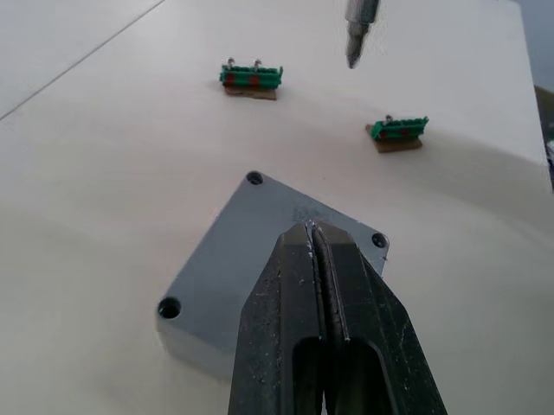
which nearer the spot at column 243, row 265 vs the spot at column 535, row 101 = the spot at column 243, row 265
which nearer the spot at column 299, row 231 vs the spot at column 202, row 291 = the spot at column 299, row 231
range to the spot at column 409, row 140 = 28.3 cm
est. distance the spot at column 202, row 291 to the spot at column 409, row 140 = 22.8 cm
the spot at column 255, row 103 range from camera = 27.0 cm
